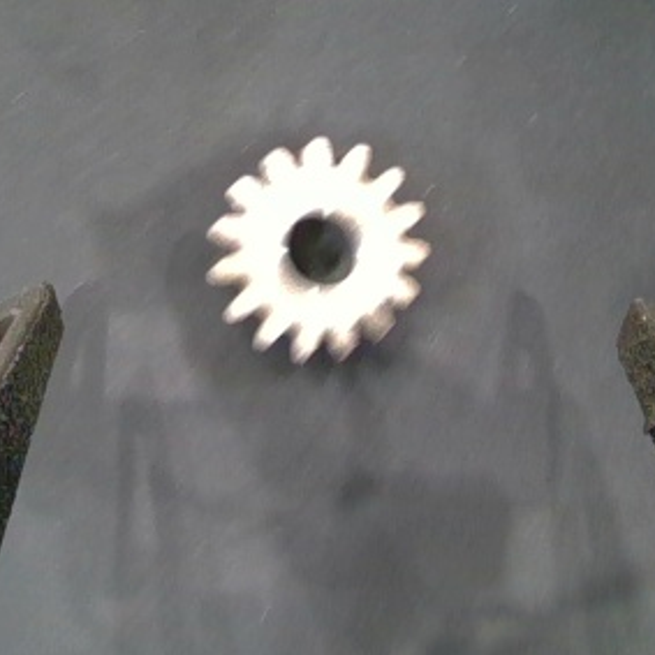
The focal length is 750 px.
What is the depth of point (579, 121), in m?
0.168
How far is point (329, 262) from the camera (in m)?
0.166
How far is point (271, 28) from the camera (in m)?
0.159
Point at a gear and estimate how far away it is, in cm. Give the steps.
Pixel: (357, 285)
Edge pixels: (241, 179), (393, 318)
Size in the image = √((393 − 241)² + (318 − 179)²) = 206 px
True size ≈ 4.1 cm
Depth = focal length × true size / size in the image = 750 × 4.1 / 206 = 14.9 cm
